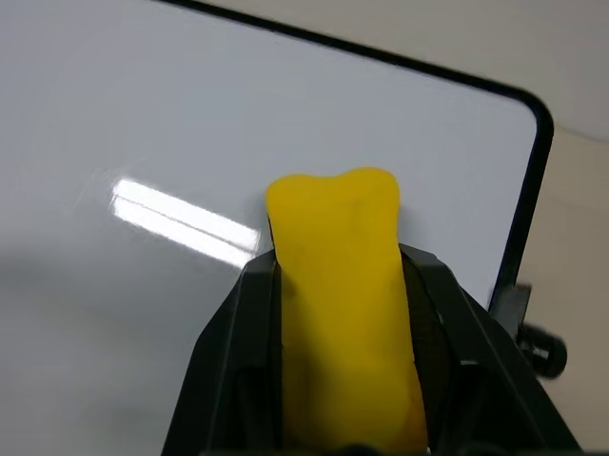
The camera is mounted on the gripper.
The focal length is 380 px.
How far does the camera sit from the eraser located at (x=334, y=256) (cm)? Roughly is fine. ~9 cm
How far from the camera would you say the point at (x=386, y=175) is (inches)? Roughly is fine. ~4 in
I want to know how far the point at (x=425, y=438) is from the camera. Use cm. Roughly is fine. ~7 cm
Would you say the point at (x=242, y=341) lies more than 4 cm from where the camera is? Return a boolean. true
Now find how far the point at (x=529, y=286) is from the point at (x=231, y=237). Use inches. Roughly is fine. ~4 in
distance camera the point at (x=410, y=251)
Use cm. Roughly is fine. ~10 cm
